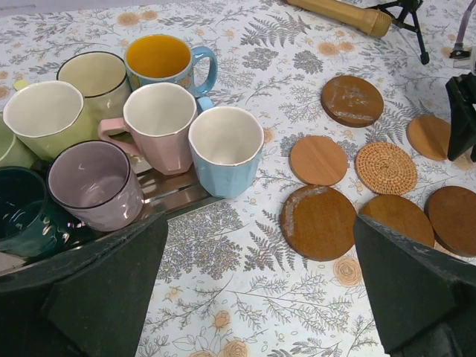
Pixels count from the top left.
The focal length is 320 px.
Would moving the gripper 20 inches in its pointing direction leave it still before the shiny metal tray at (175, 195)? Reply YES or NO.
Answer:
NO
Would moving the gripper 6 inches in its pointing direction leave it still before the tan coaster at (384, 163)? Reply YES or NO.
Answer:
YES
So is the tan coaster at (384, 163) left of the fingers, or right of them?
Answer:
From the hand's current position, the tan coaster at (384, 163) is to the right.
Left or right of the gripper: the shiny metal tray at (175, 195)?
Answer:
To reach the shiny metal tray at (175, 195), the hand has to go left.
